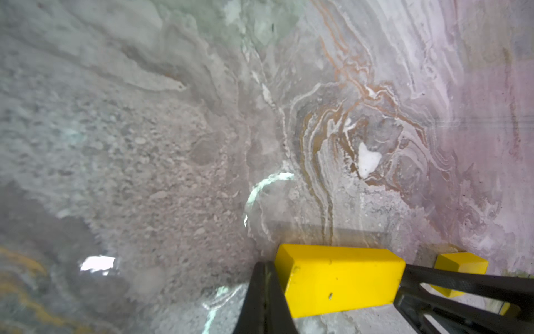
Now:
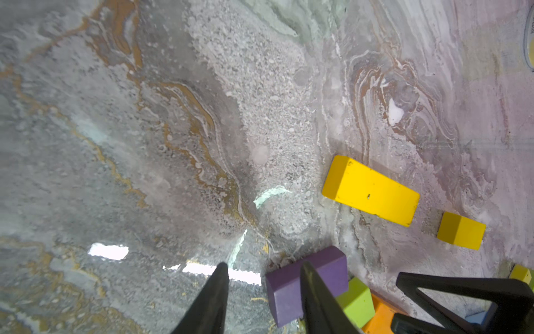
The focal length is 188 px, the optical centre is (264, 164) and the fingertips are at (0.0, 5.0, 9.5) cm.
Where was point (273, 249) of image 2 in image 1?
out of view
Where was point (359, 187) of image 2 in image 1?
[315, 291]
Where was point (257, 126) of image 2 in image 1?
[134, 245]
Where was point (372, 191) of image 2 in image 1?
[335, 288]
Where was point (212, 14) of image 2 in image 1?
out of view
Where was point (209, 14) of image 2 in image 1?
out of view
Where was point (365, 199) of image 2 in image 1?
[326, 301]
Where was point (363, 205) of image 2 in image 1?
[325, 307]
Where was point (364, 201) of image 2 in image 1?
[325, 303]
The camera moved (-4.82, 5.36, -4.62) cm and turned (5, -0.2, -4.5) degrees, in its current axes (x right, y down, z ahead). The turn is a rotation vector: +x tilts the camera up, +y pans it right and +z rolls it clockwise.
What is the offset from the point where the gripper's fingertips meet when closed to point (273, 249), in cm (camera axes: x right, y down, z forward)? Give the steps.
Same point in image 1: out of view, so can't triangulate
Estimated depth ~ 13.2 cm
Right of the camera ~ 0.6 cm
Down from the camera ~ 5.6 cm
Offset = (right, down, depth) - fingertips = (0.6, 5.6, 13.2) - (0.0, 5.0, 9.5) = (0.6, 0.6, 3.7) cm
Would closing now pinch that exact spot? no
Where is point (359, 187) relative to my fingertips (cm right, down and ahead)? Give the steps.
Same point in image 1: (315, 291)
Lens distortion: small
Corrected for the turn = (315, 291) rotated by (-5, 0.2, 4.5) degrees = (308, 321)
Shift in y = 321 - 187 = 134 px
Pixels from centre = 321 - 164 = 157 px
Depth = (focal length * move down - pixels from centre * move ahead) / shift = (188 * 5.36 - 157 * (-4.62)) / 134 = (1007.68 - (-725.34)) / 134 = 1733.02 / 134 = 12.9 cm
Right of the camera = (x - centre x) * depth / focal length = (359 - 264) * 12.9 / 188 = 6.5 cm
Down from the camera = (y - centre y) * depth / focal length = (187 - 164) * 12.9 / 188 = 1.6 cm
Offset = (right, down, depth) - fingertips = (6.5, 1.6, 12.9) - (0.0, 5.0, 9.5) = (6.5, -3.4, 3.4) cm
Would closing now pinch that exact spot? no
